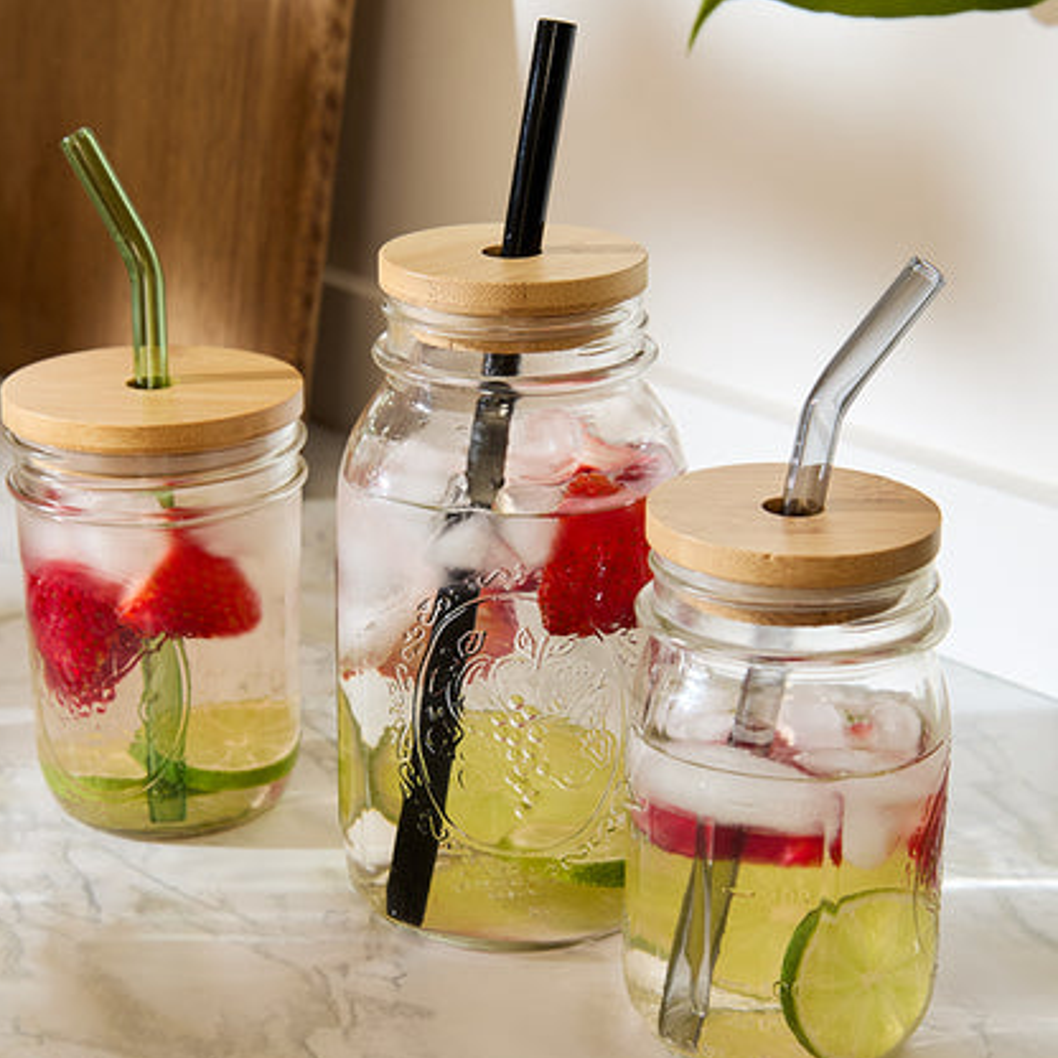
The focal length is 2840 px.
1. The bent glass straw at (x=774, y=677) — depth?
A. 132.7cm B. 71.1cm
B
2. Looking at this photo, what's the depth of the black straw at (x=479, y=492)?
A. 76.6cm B. 137.2cm
A
3. Estimate how far from the lens the green glass straw at (x=148, y=377) is.
A. 82.0cm B. 37.3cm C. 7.7cm D. 17.0cm
A
4. Estimate how far the green glass straw at (x=148, y=377) lies from the black straw at (x=479, y=492) in the physical scene.
A. 11.3cm B. 4.9cm C. 17.3cm D. 7.4cm
A
5. distance from camera to point (x=899, y=904)?
A. 33.9cm B. 71.9cm
B
6. What's the distance from my viewpoint to the bamboo jar lid at (x=151, y=415)?
A. 46.1cm B. 79.4cm C. 26.7cm
B
7. Camera-to-point (x=708, y=260) range?
A. 153.7cm B. 47.0cm C. 103.5cm D. 69.8cm
C
8. Camera distance of point (x=31, y=418)?
A. 168.5cm B. 79.5cm
B
